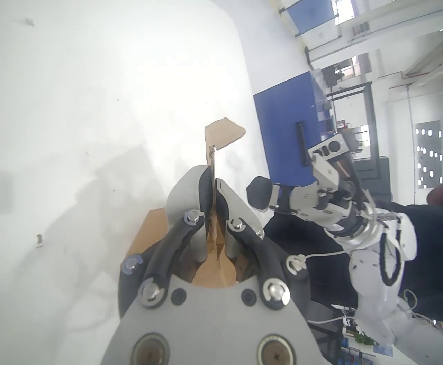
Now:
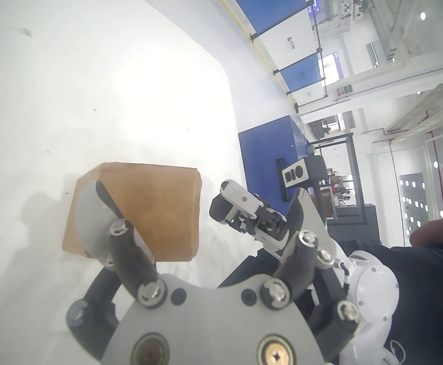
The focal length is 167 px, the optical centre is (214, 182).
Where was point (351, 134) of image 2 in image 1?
[369, 83]
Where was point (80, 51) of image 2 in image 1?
[88, 33]
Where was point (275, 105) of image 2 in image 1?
[285, 53]
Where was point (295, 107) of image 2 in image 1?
[305, 52]
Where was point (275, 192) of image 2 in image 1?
[295, 158]
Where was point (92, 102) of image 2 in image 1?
[114, 91]
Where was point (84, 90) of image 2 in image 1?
[103, 78]
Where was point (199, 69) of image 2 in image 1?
[209, 27]
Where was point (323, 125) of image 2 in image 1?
[336, 70]
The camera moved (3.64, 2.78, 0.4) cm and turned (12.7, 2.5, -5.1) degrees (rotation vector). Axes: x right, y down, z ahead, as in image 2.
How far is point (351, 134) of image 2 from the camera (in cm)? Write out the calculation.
In image 1: (369, 83)
Lens distortion: too large to triangulate
Estimated depth ≈ 140.3 cm
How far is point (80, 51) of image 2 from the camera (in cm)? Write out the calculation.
In image 1: (88, 33)
Lens distortion: too large to triangulate
Estimated depth ≈ 20.0 cm
